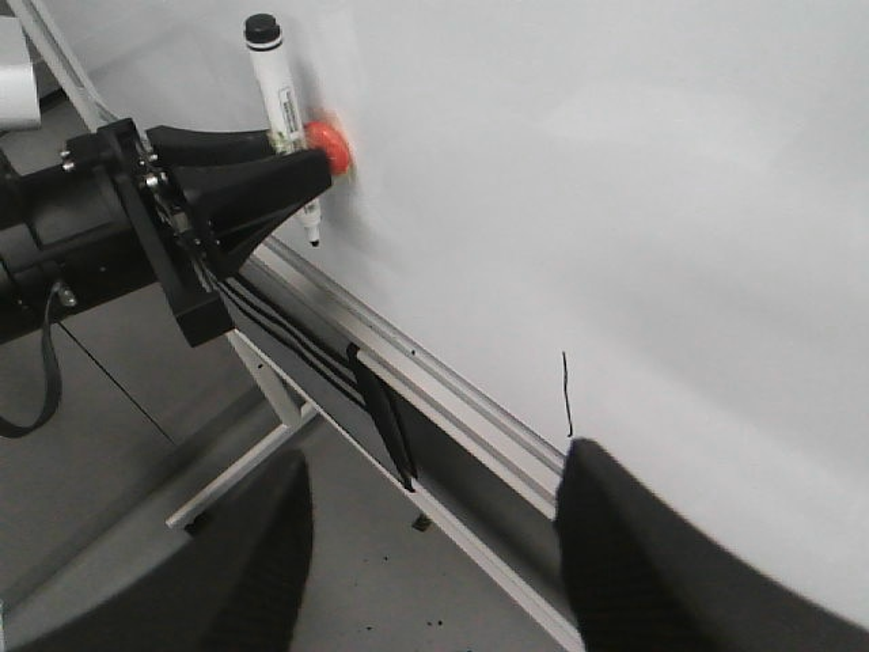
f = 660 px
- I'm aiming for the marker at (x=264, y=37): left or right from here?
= left
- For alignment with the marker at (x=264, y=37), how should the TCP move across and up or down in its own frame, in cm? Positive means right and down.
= -7.0, -8.0
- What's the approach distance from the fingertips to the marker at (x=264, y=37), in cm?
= 19.9
